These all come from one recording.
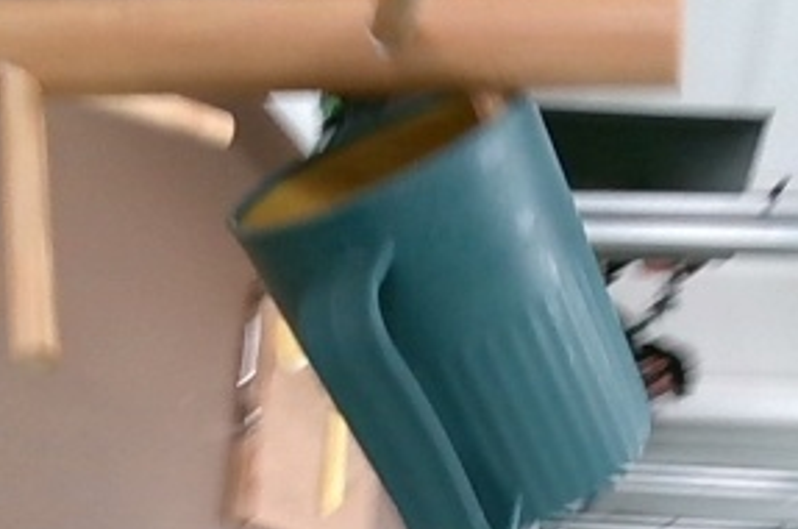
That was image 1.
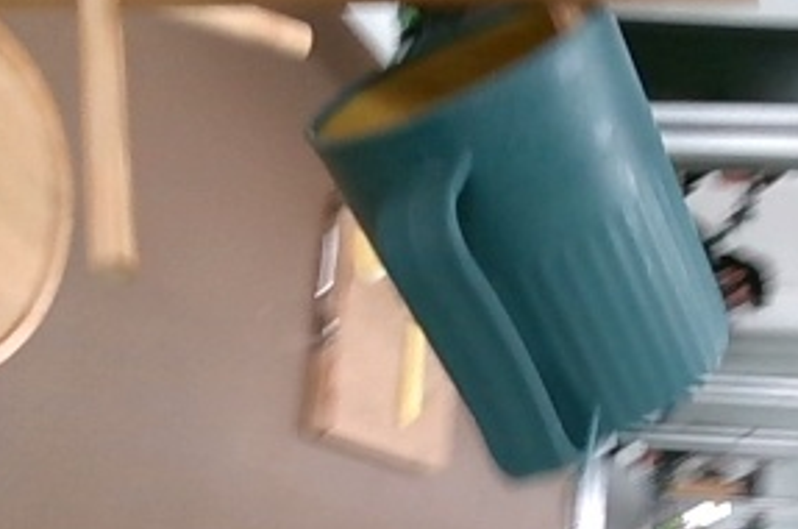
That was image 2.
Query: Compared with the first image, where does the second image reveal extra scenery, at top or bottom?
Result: bottom
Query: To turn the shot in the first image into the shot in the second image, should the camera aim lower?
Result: yes
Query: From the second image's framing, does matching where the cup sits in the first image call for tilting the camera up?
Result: yes
